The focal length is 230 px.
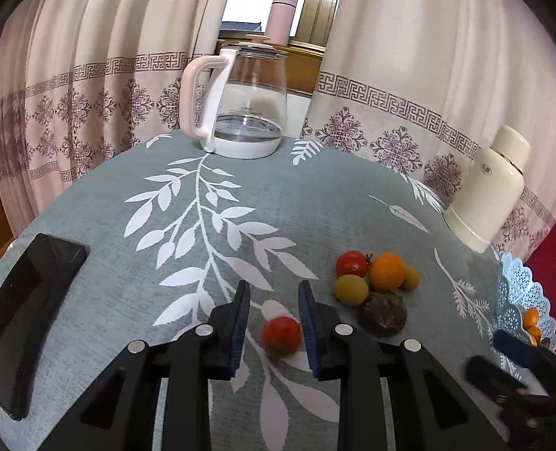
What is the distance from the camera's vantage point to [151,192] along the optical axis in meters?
0.222

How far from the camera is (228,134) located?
33.1cm

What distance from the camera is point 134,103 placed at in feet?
1.497

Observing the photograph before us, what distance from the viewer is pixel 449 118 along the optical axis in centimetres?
42.4

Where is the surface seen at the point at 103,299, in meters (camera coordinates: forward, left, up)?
(0.122, 0.126, -0.053)

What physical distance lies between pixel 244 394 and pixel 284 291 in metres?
0.086

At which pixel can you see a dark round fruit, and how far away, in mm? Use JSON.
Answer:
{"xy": [384, 314], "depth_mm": 149}

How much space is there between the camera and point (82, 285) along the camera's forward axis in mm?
122

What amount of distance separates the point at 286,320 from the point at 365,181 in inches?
12.48

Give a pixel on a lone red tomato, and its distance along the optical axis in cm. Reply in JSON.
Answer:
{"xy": [281, 336], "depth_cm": 12.4}

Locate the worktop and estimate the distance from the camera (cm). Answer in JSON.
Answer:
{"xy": [312, 211], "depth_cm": 26.6}

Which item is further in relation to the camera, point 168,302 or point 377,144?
point 377,144

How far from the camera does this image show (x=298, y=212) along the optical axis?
0.849 feet

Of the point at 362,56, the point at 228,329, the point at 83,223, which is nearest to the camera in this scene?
the point at 228,329

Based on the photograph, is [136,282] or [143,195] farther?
[143,195]

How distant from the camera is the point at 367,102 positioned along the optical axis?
0.451m

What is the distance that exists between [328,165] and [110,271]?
0.363 meters

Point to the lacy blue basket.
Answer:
[511,285]

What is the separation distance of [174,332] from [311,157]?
364 millimetres

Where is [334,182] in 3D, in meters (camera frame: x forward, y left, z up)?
(0.340, -0.087, 0.067)

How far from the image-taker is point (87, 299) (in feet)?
0.380
